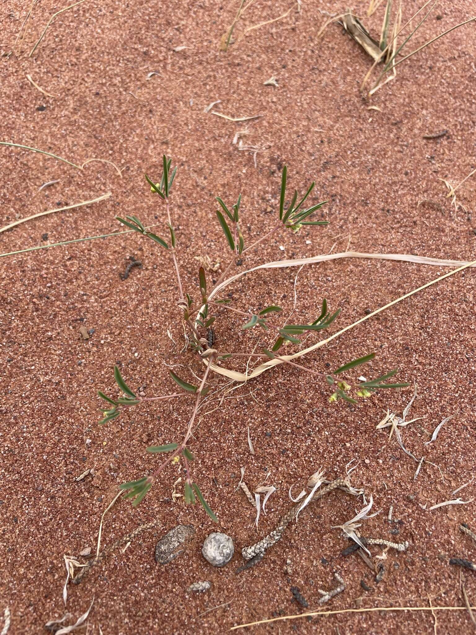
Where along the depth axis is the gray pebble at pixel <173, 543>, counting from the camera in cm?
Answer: 21.6cm
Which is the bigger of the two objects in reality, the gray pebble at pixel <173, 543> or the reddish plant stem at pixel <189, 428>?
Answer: The reddish plant stem
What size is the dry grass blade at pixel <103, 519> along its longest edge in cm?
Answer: 2.6cm
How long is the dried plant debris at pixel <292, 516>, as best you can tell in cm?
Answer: 4.8cm
